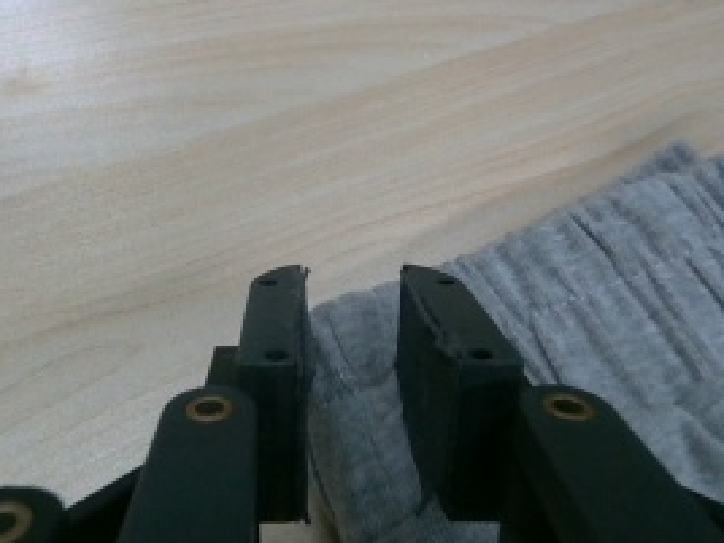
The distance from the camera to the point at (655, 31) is 21 centimeters.
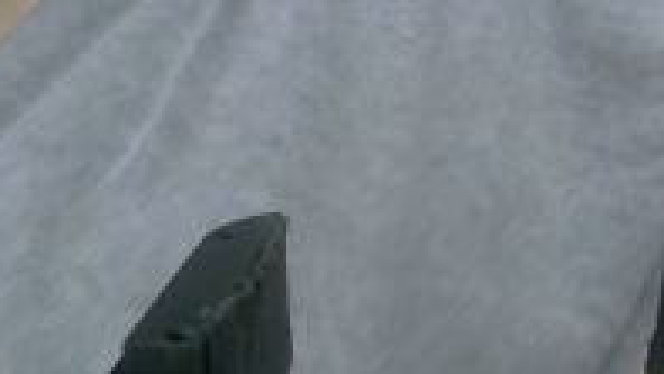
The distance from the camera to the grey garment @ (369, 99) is 21 centimeters.
